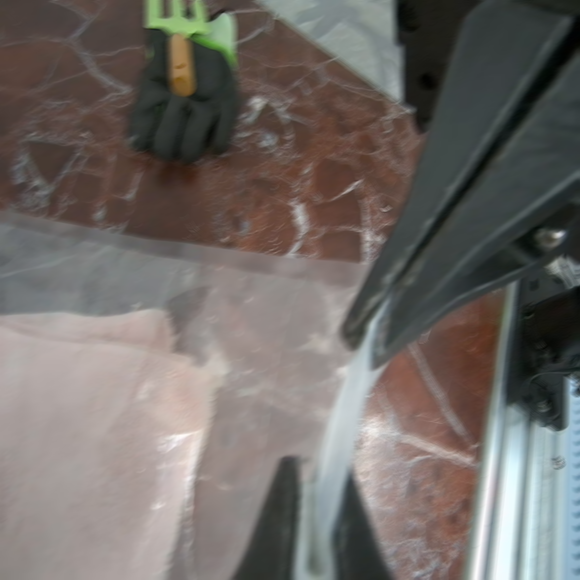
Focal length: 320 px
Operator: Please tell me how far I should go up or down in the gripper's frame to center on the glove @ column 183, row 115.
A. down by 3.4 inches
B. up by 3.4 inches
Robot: B. up by 3.4 inches
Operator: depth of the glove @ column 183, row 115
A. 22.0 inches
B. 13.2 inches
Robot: B. 13.2 inches
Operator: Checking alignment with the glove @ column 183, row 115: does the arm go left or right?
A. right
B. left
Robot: B. left
